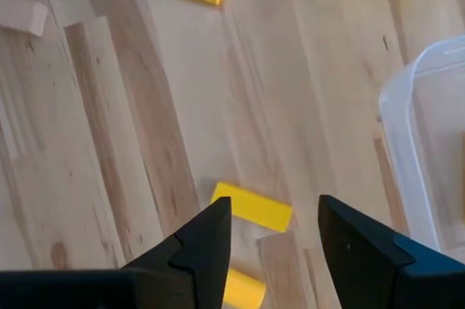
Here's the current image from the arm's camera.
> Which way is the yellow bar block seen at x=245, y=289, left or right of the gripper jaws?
Left
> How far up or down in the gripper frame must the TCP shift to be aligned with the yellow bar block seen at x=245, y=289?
152mm down
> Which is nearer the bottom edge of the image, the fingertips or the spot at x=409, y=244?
The spot at x=409, y=244
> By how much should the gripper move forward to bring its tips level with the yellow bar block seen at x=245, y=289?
Approx. 115mm
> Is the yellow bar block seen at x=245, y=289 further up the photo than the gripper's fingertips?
No
